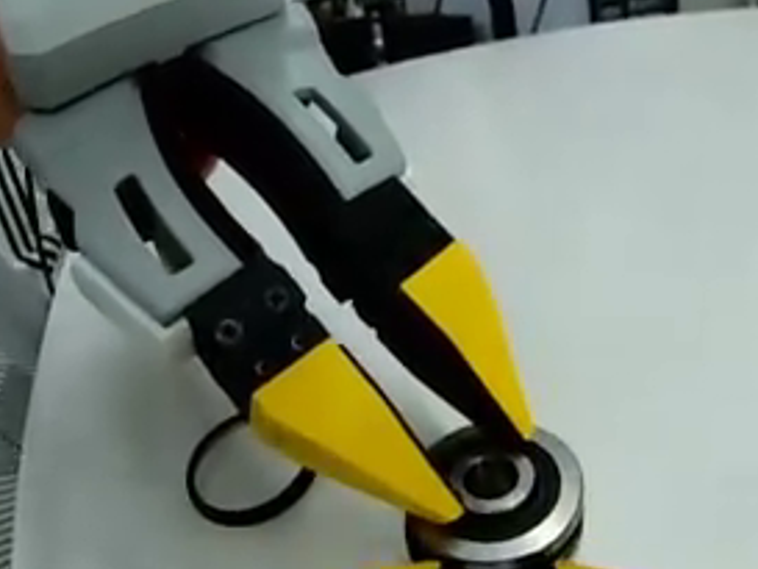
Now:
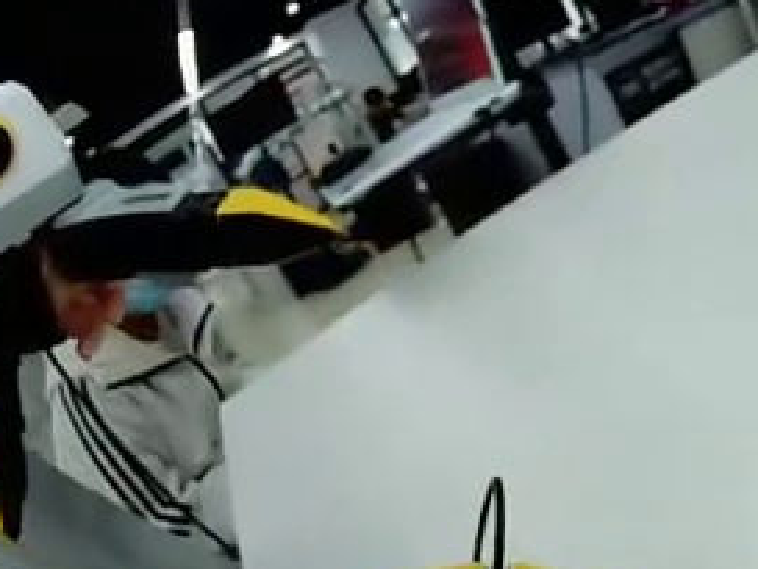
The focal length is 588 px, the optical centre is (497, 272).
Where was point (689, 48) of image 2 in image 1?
out of view
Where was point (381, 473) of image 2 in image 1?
hidden
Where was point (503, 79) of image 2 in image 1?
out of view
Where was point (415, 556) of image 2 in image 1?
hidden
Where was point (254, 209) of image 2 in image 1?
moved
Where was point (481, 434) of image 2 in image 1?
hidden
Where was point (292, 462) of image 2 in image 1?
hidden
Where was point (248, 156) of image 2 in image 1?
out of view
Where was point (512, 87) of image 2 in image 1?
out of view
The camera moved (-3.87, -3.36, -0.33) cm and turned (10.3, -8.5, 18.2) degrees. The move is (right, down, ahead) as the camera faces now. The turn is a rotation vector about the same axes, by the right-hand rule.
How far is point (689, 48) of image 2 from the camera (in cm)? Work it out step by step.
Match in image 1: out of view, so can't triangulate
Depth by eye ≈ 208.0 cm
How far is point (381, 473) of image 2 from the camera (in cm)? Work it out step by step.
Match in image 1: hidden, so can't triangulate
Depth by eye ≈ 31.5 cm
